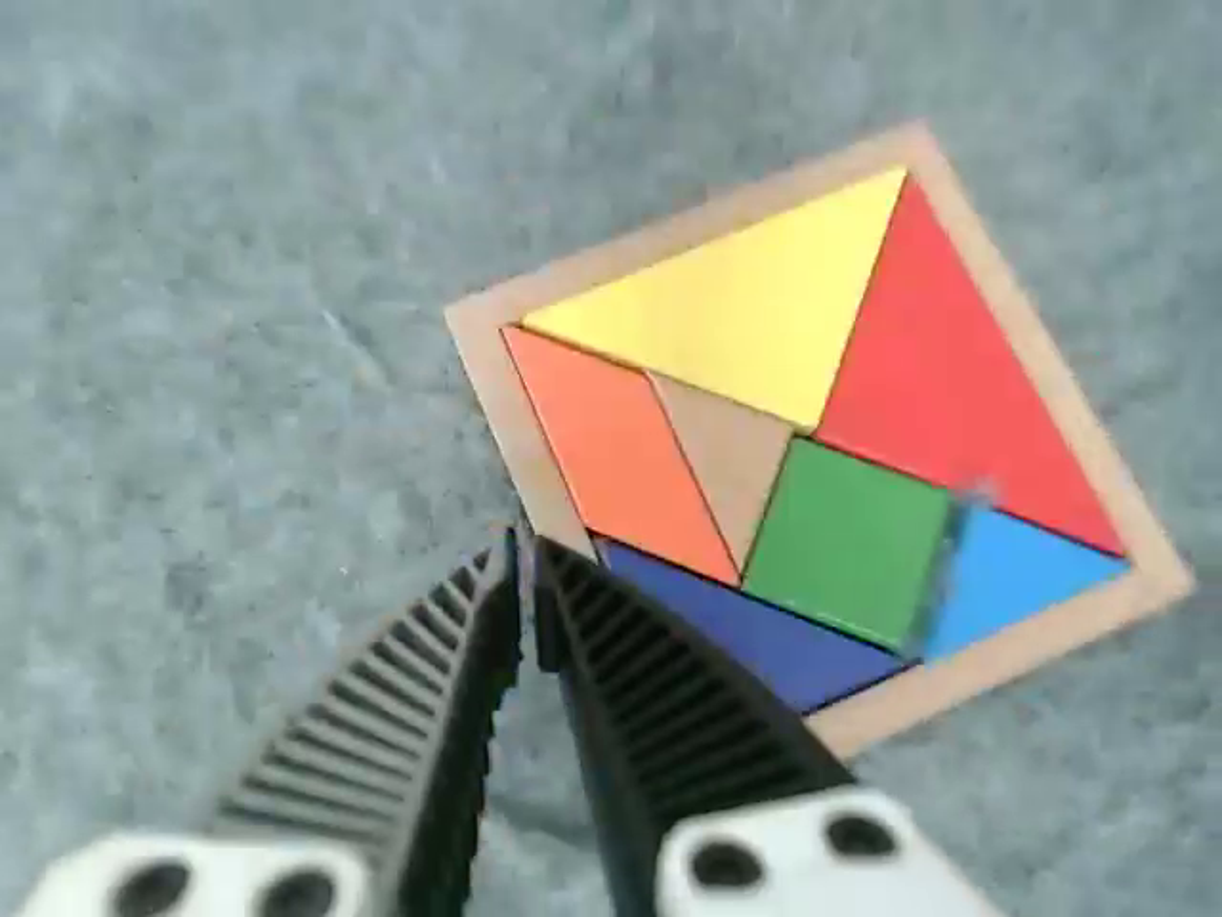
How wide does the hand have to open to take the green square at pixel (850,530) in millimeters? A rough figure will do.
Answer:
34
I need the actual distance from the red triangle at pixel (936,400) to the yellow triangle at pixel (745,316), not the on-screen one. (in millimeters) A rough figure will do.
Answer:
45
